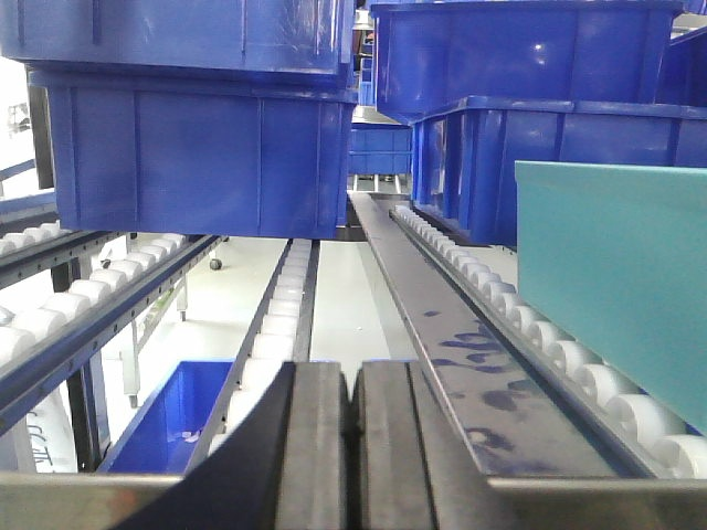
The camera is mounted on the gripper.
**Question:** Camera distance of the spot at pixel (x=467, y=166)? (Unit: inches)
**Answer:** 24.1 inches

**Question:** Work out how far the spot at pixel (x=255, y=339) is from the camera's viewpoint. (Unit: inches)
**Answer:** 20.3 inches

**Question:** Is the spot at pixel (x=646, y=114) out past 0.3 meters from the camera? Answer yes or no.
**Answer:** yes

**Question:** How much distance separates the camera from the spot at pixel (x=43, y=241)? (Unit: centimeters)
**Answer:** 58.7 centimeters

